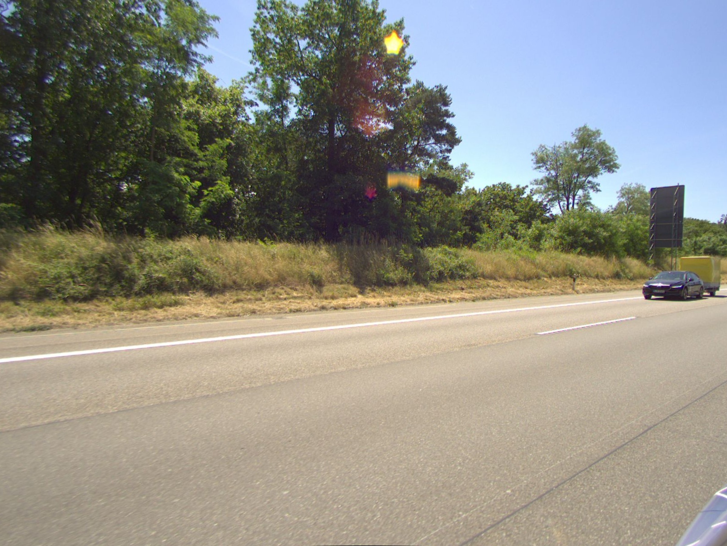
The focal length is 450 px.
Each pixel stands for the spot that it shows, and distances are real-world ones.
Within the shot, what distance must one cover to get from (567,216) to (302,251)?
29675 millimetres

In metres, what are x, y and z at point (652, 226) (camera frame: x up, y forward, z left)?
(4.54, 46.05, -29.75)

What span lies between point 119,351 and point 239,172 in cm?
1818

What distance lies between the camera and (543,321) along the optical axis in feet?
40.1

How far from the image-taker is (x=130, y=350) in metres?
7.88

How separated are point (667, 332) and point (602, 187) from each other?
50.1 meters

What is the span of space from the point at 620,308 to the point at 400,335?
1064 cm

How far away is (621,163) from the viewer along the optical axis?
2009 inches

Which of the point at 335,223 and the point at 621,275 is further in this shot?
the point at 621,275

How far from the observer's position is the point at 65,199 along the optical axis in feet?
65.5

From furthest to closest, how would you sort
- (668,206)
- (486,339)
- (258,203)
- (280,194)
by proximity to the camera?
(668,206), (258,203), (280,194), (486,339)

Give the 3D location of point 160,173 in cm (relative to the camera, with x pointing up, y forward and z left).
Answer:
(400, 1892, 849)

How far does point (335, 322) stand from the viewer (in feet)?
38.8

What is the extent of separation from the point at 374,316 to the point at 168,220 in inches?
602

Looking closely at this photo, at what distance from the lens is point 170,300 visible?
1362 cm

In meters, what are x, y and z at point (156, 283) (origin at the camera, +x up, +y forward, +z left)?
(-0.33, 14.34, 6.54)

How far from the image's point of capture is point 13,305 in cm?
1145

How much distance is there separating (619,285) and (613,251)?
11240mm

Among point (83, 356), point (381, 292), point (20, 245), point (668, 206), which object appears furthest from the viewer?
point (668, 206)

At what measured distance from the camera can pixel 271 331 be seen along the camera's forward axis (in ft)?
35.3

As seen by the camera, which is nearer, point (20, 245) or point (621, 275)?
point (20, 245)

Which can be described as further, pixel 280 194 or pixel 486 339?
pixel 280 194

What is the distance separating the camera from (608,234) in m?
43.0
